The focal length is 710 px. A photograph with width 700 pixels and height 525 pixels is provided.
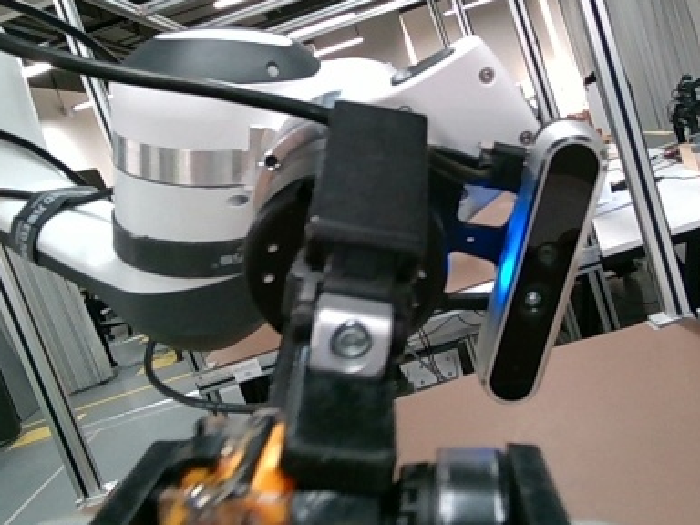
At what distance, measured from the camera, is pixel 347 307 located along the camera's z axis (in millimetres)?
143

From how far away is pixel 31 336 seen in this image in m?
1.407

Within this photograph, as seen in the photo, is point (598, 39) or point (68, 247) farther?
point (598, 39)

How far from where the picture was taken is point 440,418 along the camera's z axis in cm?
120.0

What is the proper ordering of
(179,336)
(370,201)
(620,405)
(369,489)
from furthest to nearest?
(620,405), (179,336), (370,201), (369,489)

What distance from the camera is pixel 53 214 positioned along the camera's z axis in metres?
0.368

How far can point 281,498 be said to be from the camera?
13.1 centimetres

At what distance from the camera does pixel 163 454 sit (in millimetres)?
151

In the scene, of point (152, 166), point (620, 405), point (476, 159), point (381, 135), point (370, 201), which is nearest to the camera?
point (370, 201)

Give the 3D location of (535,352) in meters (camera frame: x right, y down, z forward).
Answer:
(0.060, 0.029, 0.227)

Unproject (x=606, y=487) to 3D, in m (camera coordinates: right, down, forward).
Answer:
(0.311, 0.273, 0.853)

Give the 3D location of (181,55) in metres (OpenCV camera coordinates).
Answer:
(-0.067, -0.083, 0.281)

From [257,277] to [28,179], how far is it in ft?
0.664

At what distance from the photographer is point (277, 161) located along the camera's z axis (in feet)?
0.856

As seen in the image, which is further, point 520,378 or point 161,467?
point 520,378

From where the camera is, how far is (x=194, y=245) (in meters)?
0.311

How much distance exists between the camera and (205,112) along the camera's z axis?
0.279m

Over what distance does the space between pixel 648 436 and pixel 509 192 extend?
32.70 inches

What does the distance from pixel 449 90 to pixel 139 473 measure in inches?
6.09

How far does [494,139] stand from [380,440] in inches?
5.24

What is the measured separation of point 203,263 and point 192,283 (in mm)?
12

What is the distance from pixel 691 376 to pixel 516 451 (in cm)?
101.8

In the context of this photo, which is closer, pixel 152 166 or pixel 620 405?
pixel 152 166
